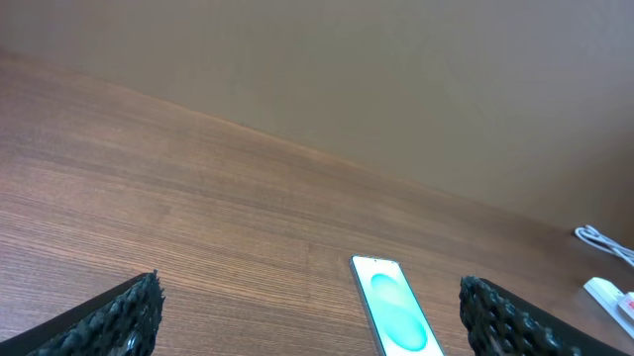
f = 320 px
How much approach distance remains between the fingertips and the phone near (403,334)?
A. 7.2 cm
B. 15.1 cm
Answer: B
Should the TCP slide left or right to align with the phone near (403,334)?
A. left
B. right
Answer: B
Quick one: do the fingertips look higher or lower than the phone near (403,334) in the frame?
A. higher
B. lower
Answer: A
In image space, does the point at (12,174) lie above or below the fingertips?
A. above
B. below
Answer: A
